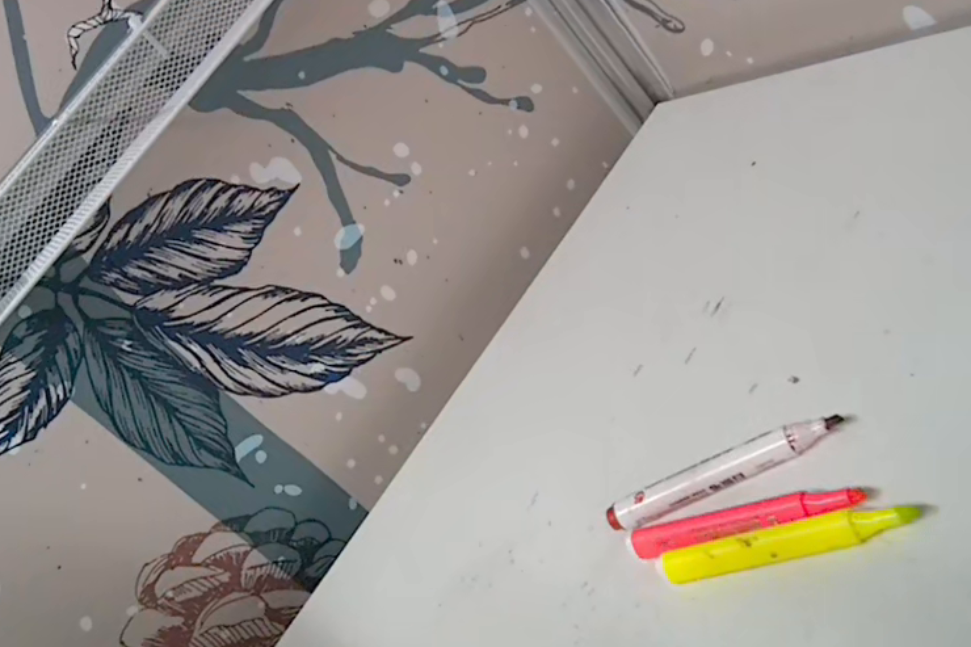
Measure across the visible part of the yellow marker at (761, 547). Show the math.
Actual size ≈ 11.5 cm
Opposite edges: (663, 571), (920, 511)
Size in the image = √((920 - 663)² + (571 - 511)²) = 264 px
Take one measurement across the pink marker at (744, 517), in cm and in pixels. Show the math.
Actual size ≈ 11.2 cm
Opposite edges: (632, 546), (858, 488)
Size in the image = √((858 - 632)² + (546 - 488)²) = 233 px
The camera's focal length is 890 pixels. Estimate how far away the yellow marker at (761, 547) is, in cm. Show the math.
Depth = focal length × actual size / size in the image = 890 × 11.5 / 264 = 38.8 cm
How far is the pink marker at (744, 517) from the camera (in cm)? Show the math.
Depth = focal length × actual size / size in the image = 890 × 11.2 / 233 = 42.8 cm
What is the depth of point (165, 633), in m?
0.757
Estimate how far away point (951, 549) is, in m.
0.355
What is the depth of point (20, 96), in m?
0.671
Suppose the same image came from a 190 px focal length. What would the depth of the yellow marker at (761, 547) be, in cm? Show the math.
Depth = focal length × actual size / size in the image = 190 × 11.5 / 264 = 8.3 cm
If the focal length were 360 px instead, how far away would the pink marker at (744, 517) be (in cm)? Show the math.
Depth = focal length × actual size / size in the image = 360 × 11.2 / 233 = 17.3 cm
